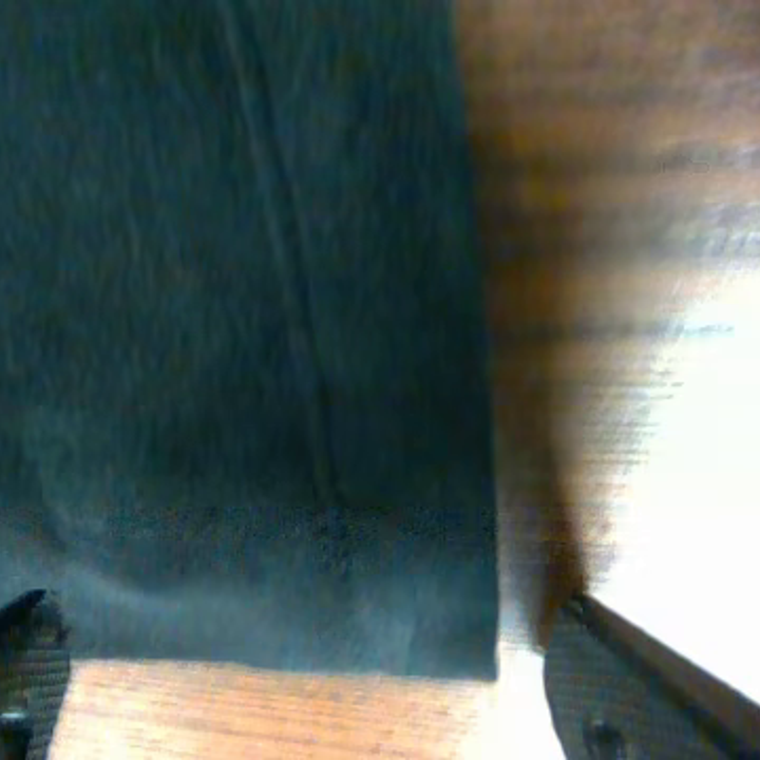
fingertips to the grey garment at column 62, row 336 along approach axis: 1.6 centimeters
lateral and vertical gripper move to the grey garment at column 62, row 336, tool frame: left 3.4 centimeters, then up 3.7 centimeters
